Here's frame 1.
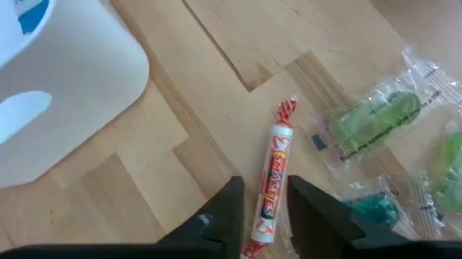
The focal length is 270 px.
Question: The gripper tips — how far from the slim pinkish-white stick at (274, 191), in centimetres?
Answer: 3.2

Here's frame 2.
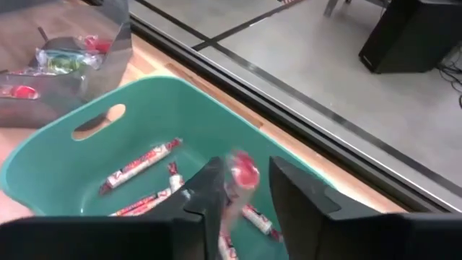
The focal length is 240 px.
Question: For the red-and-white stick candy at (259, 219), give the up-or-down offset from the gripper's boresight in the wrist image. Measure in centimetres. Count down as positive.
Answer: +9.4

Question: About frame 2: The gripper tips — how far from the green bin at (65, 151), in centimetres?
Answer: 15.3

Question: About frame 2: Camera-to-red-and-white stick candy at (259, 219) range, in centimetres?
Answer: 20.8

